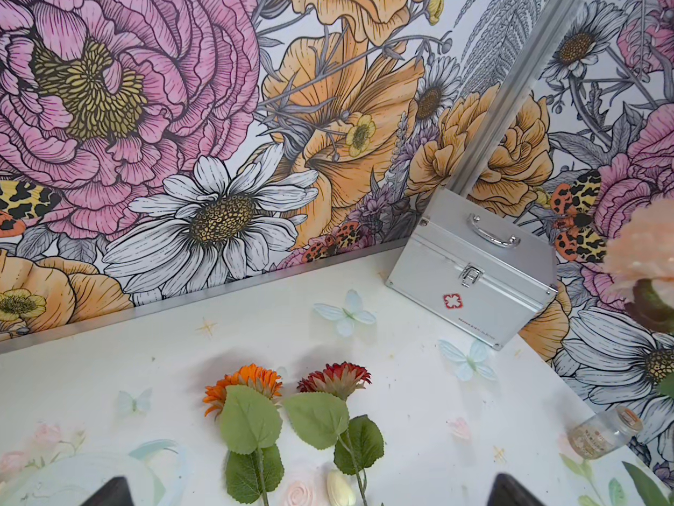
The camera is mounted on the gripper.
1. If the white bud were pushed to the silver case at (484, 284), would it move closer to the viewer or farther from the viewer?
farther
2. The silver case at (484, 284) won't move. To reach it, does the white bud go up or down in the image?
up
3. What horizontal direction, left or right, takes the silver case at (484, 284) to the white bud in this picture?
left
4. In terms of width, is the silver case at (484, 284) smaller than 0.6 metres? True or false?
true
